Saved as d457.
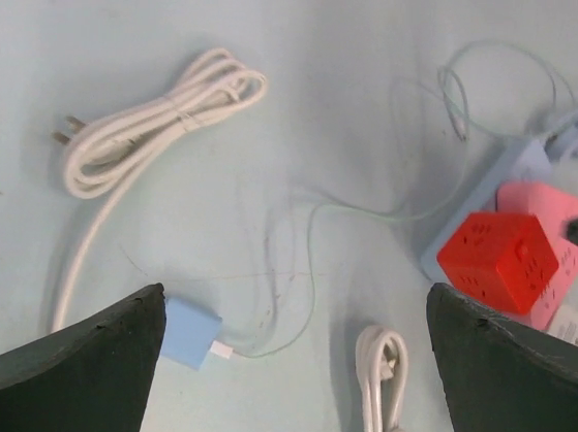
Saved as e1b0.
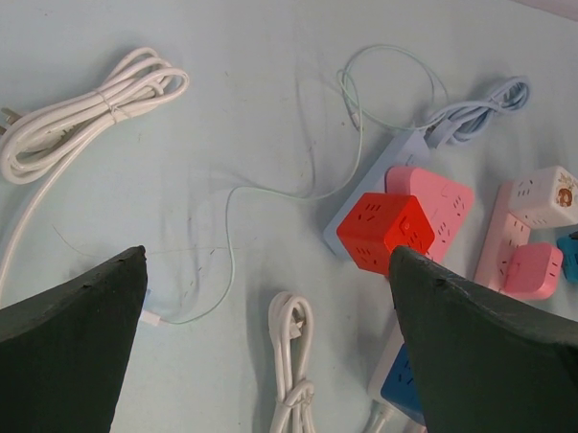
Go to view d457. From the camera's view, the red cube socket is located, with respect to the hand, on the right.
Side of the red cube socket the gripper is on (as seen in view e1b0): left
